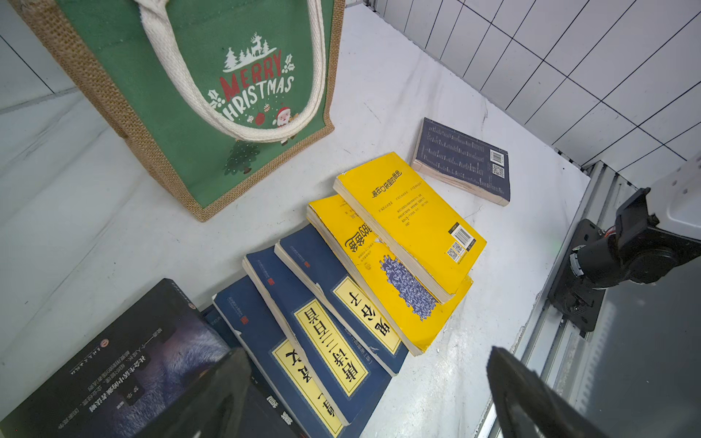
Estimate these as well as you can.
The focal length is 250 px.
Prompt: fingertip offset to the canvas bag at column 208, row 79 in gripper frame? Round it.
Response: 14cm to the left, 9cm up and 18cm forward, relative to the hand.

Prompt: Still short of the navy book at column 454, row 157 after the jaws advance 80cm straight ahead?
Response: No

Prompt: In this wrist-cam shot, is the navy book at column 454, row 157 right of the fingers?
Response: Yes

Prompt: Compute the distance between the fingertips and the yellow book at column 432, row 239. Round it.
Response: About 26cm from the yellow book at column 432, row 239.

